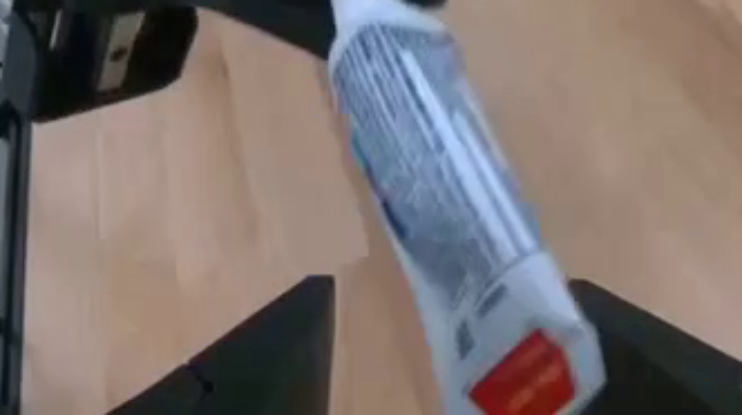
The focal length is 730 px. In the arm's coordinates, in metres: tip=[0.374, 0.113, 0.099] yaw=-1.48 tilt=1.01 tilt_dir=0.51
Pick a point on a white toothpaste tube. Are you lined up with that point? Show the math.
White toothpaste tube: at (512, 340)
Spot straight below the gripper: (460, 305)
Error right in the picture: about 0.011 m
Error up in the picture: about -0.010 m
Picture right, in the arm's axes = (cos(yaw), sin(yaw)) = (cos(-1.48), sin(-1.48)) = (0.091, -0.996)
Picture up, in the arm's axes = (-sin(yaw), cos(yaw)) = (0.996, 0.091)
Move = error right * picture right + error up * picture up = 0.011 * (0.091, -0.996) + (-0.010) * (0.996, 0.091) = (-0.009, -0.012) m
Goal = tip + move = (0.374, 0.113) + (-0.009, -0.012) = (0.365, 0.101) m
Distance to move = sqrt((-0.009)^2 + (-0.012)^2) = 0.015 m
Lined up (within 0.02 m)? 0.015 < 0.02, so yes
